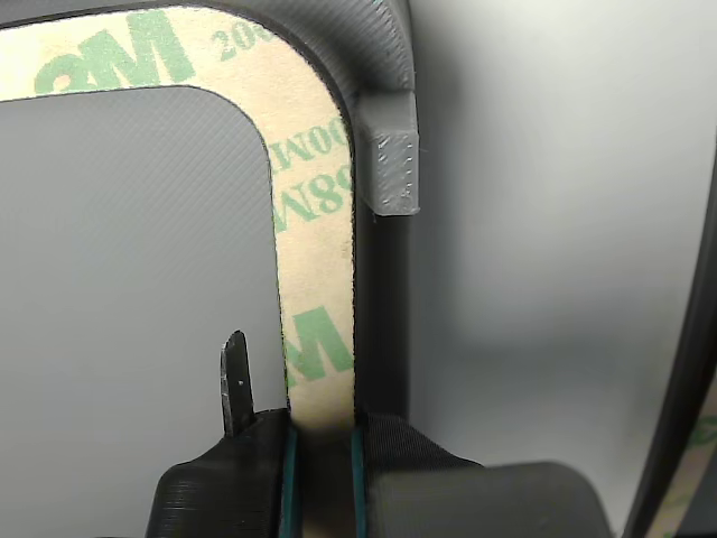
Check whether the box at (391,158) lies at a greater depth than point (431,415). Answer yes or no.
No
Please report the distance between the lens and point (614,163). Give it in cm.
I'd estimate 17.8 cm.
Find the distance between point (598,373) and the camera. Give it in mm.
The depth is 211 mm.
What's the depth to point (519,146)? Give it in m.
The depth is 0.176 m.
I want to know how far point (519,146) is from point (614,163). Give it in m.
That's roughly 0.025 m.
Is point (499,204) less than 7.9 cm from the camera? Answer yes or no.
No
